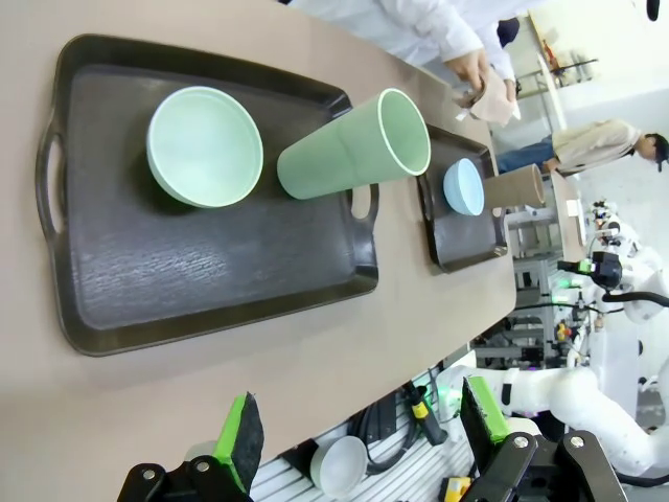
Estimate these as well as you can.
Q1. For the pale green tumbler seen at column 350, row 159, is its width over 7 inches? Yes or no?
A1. No

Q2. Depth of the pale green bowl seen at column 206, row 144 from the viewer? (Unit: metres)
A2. The distance from the camera to the pale green bowl seen at column 206, row 144 is 0.358 metres.

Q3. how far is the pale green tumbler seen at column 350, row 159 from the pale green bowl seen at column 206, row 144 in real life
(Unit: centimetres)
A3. distance from the pale green bowl seen at column 206, row 144 to the pale green tumbler seen at column 350, row 159 is roughly 14.6 centimetres

